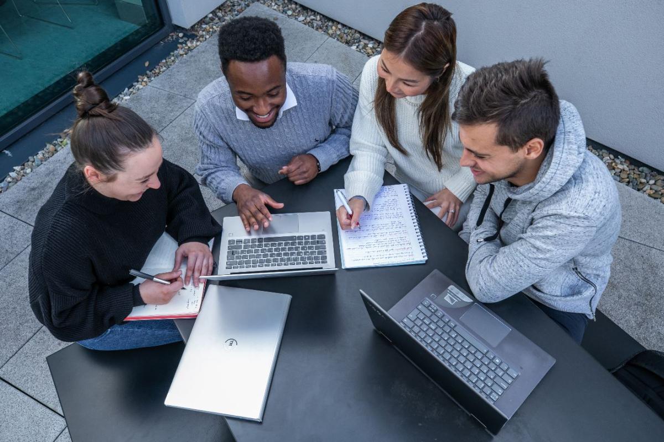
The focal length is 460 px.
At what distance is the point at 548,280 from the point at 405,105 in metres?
0.72

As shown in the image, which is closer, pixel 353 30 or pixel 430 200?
pixel 430 200

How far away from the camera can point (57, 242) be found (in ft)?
3.81

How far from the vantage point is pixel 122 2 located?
124 inches

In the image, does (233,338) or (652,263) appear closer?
(233,338)

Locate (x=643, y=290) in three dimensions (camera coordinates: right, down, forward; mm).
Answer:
(1437, 321, 2129)

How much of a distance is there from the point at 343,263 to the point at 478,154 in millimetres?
466

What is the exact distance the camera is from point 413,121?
159 cm

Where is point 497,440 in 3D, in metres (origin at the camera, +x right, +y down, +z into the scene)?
(0.36, 0.48, 1.01)

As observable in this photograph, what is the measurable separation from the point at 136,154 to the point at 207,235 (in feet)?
1.03

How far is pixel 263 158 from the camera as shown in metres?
1.72

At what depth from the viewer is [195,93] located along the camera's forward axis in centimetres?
301

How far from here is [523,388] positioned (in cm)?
106

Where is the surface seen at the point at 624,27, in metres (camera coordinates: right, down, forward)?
(1.37, -0.90, 2.16)

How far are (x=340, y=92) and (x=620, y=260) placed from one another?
161 cm

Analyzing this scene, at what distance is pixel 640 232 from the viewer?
2.32 meters

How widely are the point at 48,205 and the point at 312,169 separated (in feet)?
2.51

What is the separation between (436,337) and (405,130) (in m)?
0.77

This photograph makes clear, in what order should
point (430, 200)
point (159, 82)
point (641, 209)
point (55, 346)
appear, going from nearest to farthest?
point (430, 200), point (55, 346), point (641, 209), point (159, 82)

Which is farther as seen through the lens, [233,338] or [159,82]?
[159,82]

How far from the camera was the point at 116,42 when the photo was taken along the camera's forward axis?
3.21 metres

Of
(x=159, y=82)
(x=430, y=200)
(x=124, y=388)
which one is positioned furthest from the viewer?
(x=159, y=82)

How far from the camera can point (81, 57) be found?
3.09 meters
